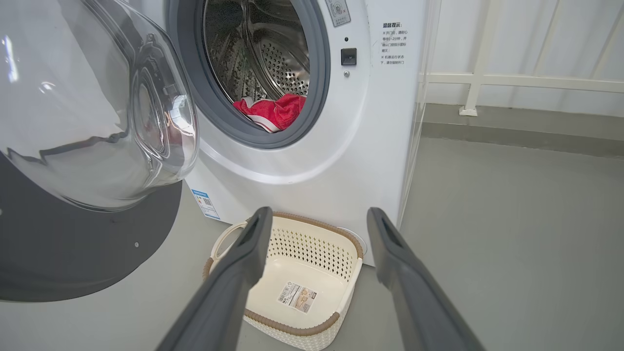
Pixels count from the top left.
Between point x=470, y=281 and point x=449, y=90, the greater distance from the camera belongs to point x=449, y=90.
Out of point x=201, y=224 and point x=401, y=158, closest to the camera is point x=401, y=158.
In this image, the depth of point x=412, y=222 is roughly 71 centimeters.
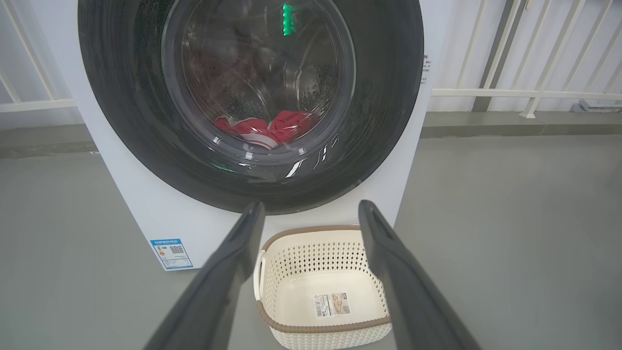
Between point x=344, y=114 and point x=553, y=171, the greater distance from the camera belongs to point x=553, y=171.
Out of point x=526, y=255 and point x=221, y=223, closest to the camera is point x=221, y=223.
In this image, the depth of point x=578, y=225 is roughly 79 centimeters.
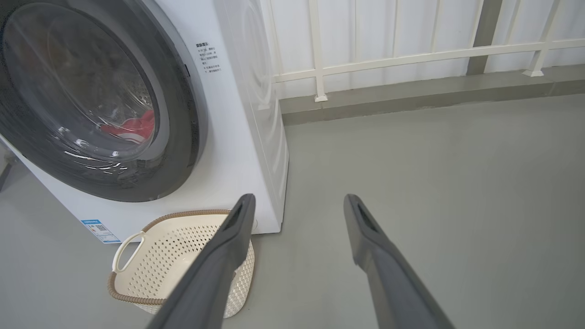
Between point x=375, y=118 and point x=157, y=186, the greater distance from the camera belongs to point x=375, y=118.
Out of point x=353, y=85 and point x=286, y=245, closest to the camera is point x=286, y=245.
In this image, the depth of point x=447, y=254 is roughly 54 centimeters.
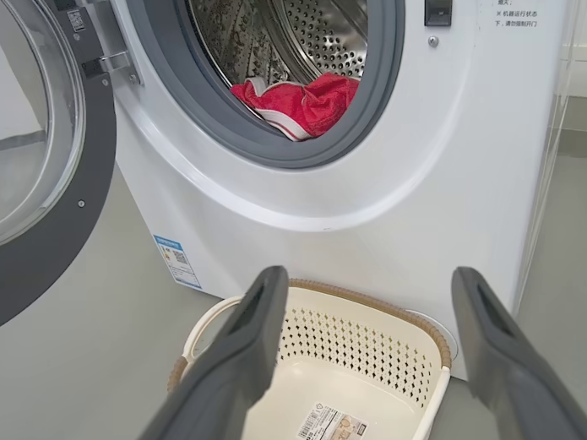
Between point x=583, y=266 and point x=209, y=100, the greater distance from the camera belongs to point x=583, y=266.
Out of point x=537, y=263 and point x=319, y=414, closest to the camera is point x=319, y=414.
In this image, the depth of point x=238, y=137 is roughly 55 centimeters.
